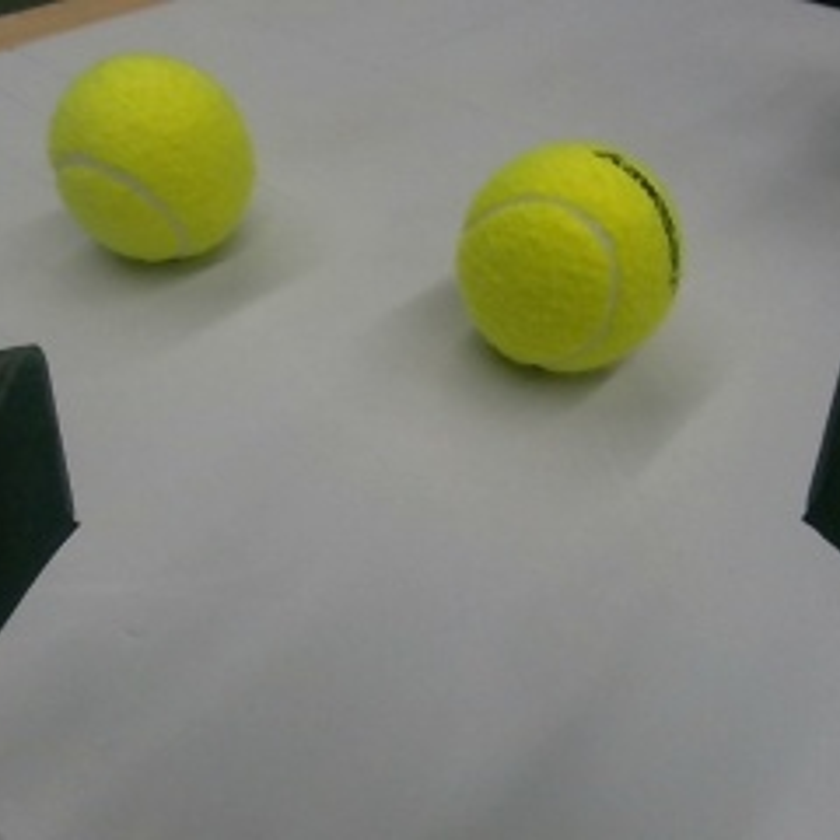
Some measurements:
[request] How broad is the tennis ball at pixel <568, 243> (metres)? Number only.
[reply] 0.062
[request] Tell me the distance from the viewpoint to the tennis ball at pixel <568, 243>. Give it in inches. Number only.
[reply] 7.8
